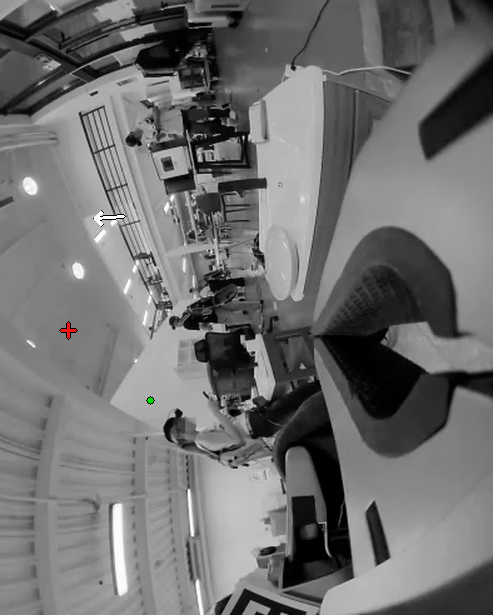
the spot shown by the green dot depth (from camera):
3.19 meters
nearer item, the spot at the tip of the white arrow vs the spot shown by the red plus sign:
the spot shown by the red plus sign
